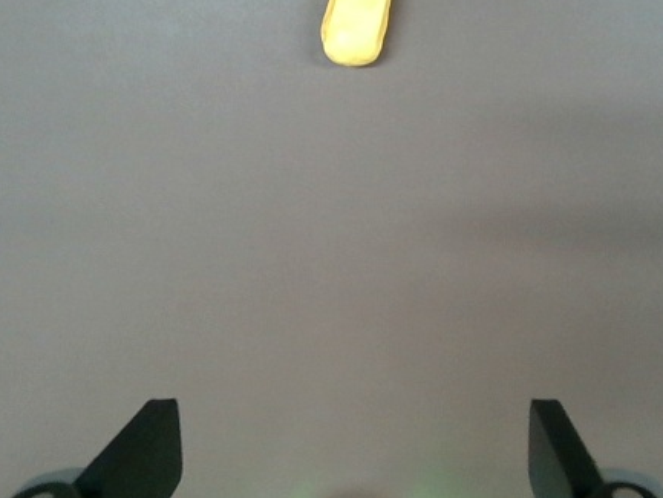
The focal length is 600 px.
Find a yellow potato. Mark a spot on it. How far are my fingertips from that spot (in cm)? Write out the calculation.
Where the fingertips would meet: at (356, 439), depth ≈ 16.4 cm
Yellow potato: at (355, 17), depth ≈ 51.4 cm
Forward = object depth - fingertip depth = 51.4 - 16.4 = 35.0 cm
Right of the fingertips ≈ -2.2 cm
Down from the fingertips ≈ -23.3 cm
Straight-line distance = √(forward² + right² + down²) = √(35.0² + (-2.2)² + (-23.3)²) = 42.1 cm
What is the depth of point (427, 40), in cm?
56.6
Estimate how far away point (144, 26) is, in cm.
57.1
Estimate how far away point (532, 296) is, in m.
0.631
